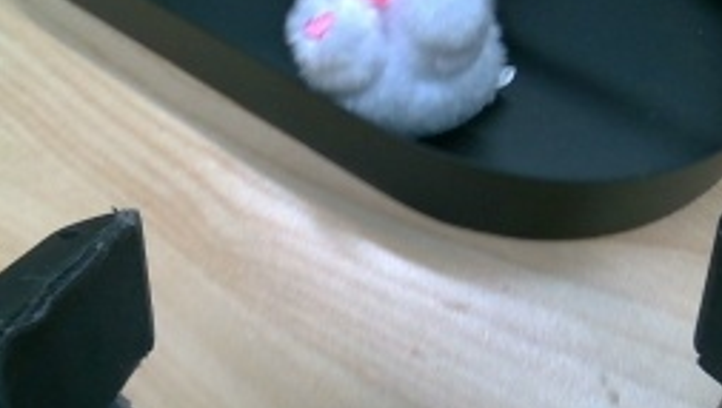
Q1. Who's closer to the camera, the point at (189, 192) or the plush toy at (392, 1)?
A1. The plush toy at (392, 1)

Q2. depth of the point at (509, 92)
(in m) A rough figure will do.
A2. 0.19m

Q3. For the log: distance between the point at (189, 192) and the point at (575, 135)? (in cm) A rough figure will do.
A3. 11cm

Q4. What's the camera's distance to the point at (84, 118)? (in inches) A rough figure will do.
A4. 8in

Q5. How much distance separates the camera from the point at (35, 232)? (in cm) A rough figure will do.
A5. 17cm

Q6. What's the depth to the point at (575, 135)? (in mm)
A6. 184mm

